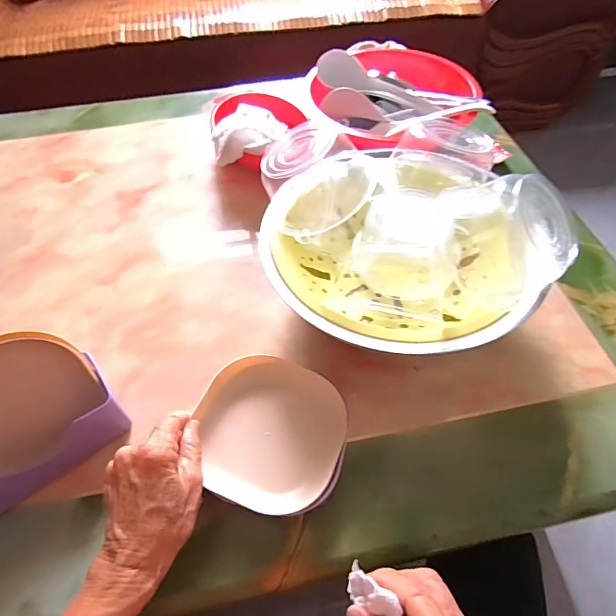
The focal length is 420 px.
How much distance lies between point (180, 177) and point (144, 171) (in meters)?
0.058

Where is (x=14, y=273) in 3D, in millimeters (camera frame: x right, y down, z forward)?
(-367, -44, 527)

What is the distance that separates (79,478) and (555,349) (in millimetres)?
484

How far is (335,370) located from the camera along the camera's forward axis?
434 millimetres

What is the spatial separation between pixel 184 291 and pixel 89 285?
11.9cm

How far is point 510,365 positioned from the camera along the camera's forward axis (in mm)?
432

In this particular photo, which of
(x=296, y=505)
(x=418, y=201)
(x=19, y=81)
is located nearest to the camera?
(x=296, y=505)

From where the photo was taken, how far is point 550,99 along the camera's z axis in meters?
1.421

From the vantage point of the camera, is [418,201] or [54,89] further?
[54,89]

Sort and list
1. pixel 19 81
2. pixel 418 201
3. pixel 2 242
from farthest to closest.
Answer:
pixel 19 81 > pixel 2 242 > pixel 418 201

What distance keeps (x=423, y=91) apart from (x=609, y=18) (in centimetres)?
101.3

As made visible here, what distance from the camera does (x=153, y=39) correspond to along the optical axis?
1.073 m

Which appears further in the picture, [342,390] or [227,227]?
[227,227]

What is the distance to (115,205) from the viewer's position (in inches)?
23.48

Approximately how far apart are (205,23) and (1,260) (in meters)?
0.890

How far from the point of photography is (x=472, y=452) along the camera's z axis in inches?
14.92

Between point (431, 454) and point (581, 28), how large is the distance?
1429 mm

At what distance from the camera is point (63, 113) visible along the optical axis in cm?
74.4

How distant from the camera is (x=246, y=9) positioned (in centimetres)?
114.8

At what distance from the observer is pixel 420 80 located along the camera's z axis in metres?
0.650

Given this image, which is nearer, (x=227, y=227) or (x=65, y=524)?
(x=65, y=524)

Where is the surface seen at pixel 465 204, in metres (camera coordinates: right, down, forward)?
(0.156, -0.103, 0.417)

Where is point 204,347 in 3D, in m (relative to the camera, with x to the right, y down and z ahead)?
(-0.113, 0.043, 0.459)
